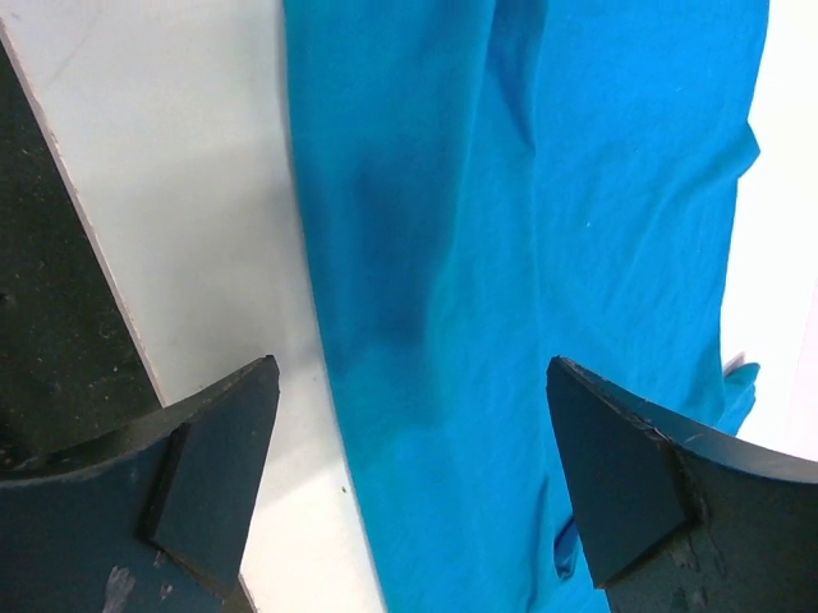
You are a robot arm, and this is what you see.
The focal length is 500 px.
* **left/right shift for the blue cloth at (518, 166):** Right 0.05 m.
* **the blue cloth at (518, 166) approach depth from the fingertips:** 0.10 m.
